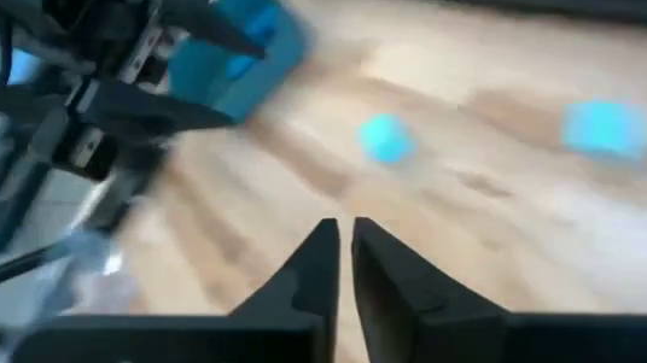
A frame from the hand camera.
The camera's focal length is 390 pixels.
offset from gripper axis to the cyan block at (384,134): 5.6cm to the right; 3.5cm down.
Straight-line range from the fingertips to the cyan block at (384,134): 24.5cm.
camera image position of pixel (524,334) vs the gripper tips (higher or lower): Lower.
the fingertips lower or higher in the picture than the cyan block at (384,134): Lower.
